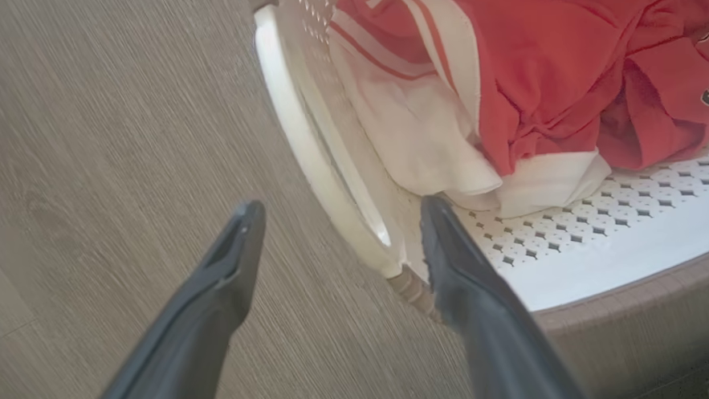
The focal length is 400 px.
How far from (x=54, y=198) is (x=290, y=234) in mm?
201

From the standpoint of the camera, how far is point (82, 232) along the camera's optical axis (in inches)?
13.09

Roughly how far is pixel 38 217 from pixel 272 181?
8.17 inches

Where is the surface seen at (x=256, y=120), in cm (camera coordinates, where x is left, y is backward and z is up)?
(7.5, -29.4, 6.1)

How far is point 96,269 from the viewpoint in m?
0.343

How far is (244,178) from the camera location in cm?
30.8

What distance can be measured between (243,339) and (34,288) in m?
0.195

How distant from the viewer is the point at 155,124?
0.299 m

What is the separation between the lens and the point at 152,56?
28.2cm

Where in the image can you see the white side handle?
[317,139]

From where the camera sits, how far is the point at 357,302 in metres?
0.335

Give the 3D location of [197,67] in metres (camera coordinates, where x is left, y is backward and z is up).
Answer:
(0.117, -0.284, 0.099)

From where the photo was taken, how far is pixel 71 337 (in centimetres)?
36.7

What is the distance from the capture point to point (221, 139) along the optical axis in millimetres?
300

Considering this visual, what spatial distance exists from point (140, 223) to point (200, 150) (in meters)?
0.084
